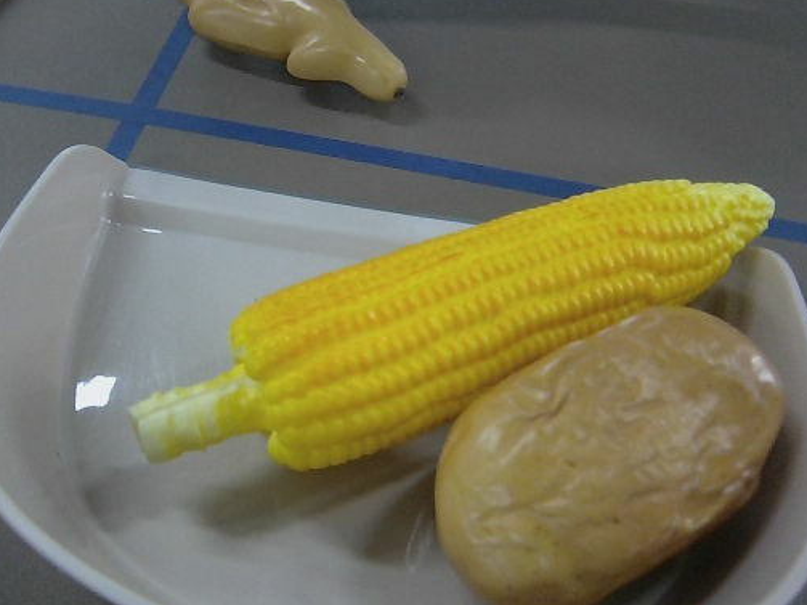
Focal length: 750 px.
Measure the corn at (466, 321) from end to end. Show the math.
Real size: about 19.9 cm
Opposite edges: (140, 438), (771, 212)
Size in the image = sqrt((771 - 140)^2 + (438 - 212)^2) = 670 px
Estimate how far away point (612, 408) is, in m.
0.17
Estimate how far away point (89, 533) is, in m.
0.20
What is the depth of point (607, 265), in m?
0.20
